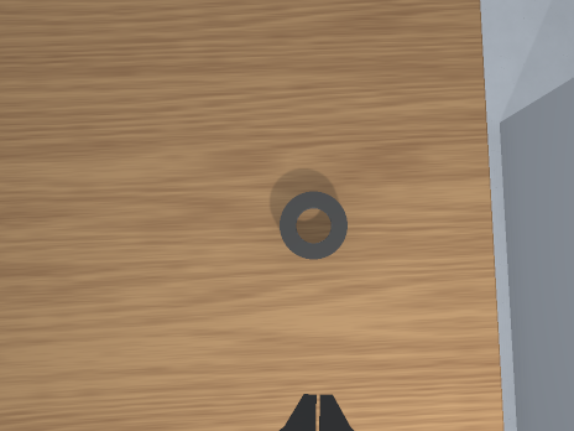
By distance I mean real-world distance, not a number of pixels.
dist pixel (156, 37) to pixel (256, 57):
3.7 in
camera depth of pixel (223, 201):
14.8 in
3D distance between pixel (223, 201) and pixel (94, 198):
4.6 in
